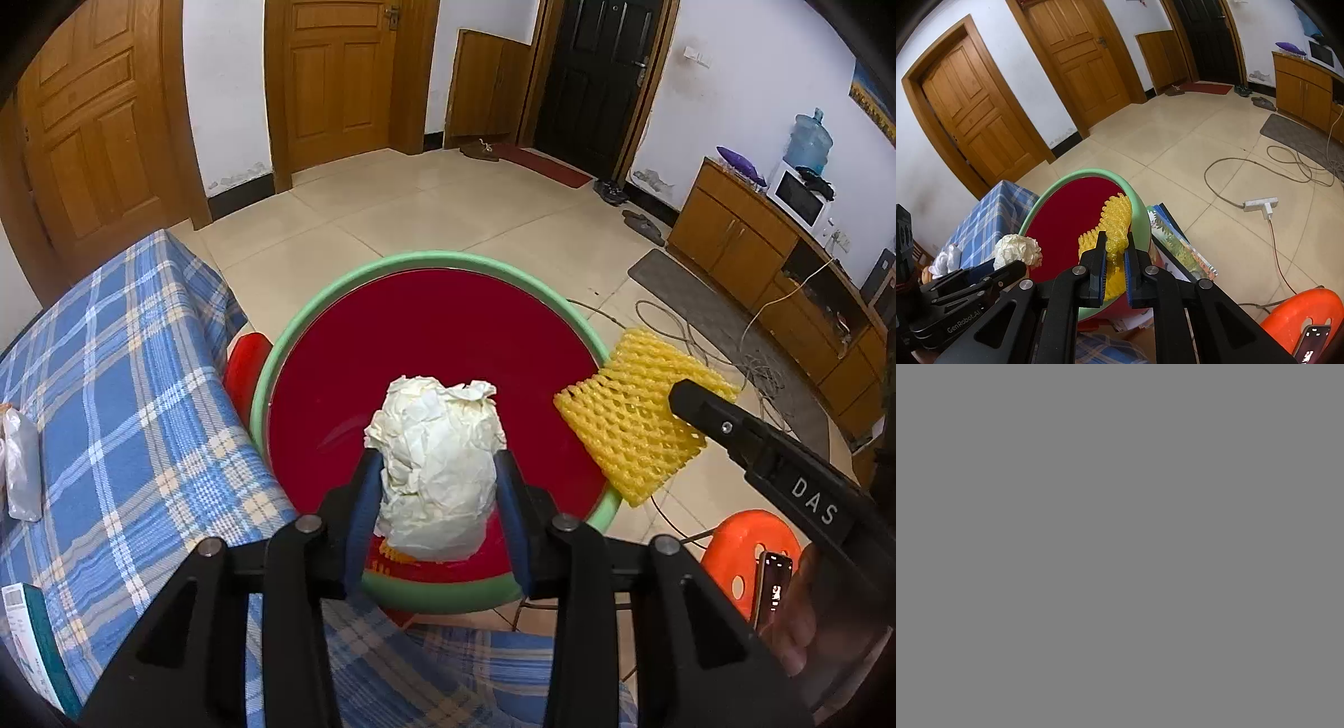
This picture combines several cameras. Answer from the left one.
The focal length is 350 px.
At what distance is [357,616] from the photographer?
0.335 ft

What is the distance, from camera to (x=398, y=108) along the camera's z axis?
1.663 meters

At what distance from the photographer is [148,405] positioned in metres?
0.140

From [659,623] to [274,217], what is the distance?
5.341 feet

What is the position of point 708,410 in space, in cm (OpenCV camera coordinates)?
(11.4, 1.7, 11.7)

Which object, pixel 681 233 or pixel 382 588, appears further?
pixel 681 233

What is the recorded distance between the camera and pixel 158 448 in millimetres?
128

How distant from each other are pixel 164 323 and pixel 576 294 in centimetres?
117.3

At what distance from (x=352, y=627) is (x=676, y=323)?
1.418m

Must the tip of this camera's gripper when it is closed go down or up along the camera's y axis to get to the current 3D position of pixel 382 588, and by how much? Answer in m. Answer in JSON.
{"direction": "down", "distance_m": 0.058}

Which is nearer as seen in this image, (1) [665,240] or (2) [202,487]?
(2) [202,487]

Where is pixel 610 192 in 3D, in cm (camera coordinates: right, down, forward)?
(104.4, -111.7, 176.9)

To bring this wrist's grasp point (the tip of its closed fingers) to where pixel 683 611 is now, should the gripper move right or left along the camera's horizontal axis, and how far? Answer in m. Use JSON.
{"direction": "right", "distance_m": 0.047}

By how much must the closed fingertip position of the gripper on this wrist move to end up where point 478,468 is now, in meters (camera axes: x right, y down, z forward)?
(0.011, -0.004, -0.027)

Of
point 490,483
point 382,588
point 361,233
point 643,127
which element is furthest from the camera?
point 643,127

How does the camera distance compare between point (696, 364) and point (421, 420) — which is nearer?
point (421, 420)

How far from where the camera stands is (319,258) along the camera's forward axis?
1.113 meters

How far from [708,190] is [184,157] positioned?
2.353 meters

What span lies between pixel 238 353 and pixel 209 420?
138 mm

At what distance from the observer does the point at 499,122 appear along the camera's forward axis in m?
2.054

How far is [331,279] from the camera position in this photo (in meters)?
1.046

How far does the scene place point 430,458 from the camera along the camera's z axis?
101mm

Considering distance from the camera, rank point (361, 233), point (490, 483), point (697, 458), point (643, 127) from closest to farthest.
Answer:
point (490, 483)
point (697, 458)
point (361, 233)
point (643, 127)

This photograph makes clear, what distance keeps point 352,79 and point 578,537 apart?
218.3 centimetres

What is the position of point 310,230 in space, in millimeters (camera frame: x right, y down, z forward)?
(-535, -557, 1222)

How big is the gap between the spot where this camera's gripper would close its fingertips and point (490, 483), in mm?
31

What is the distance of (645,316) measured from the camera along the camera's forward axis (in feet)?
3.657
